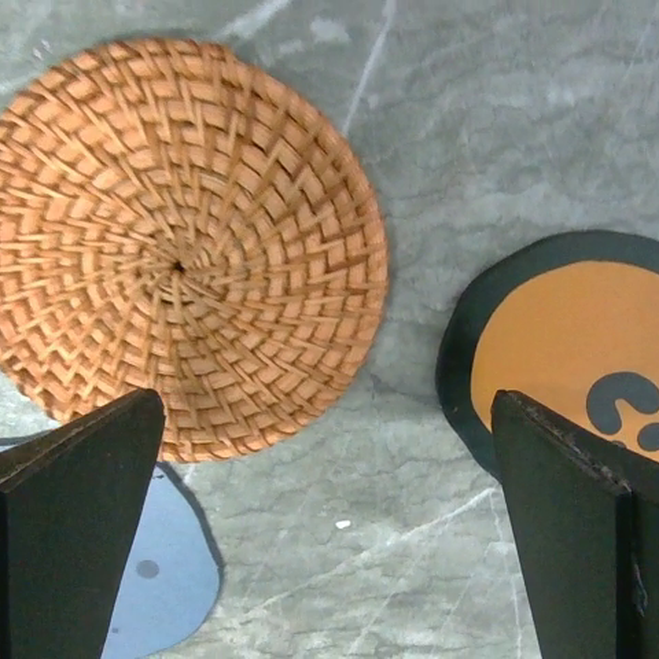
Question: Is the light blue disc coaster at pixel 169,586 closer to the left or right edge of the photo?
Answer: left

Question: Which edge of the photo, right or left, is the black-and-orange coaster at pixel 597,326 nearer to?
Answer: right

Question: If I flick the black-and-orange coaster at pixel 597,326 sideways toward whichever left-or-right border of the image is farthest, does it go left or right?
Answer: left

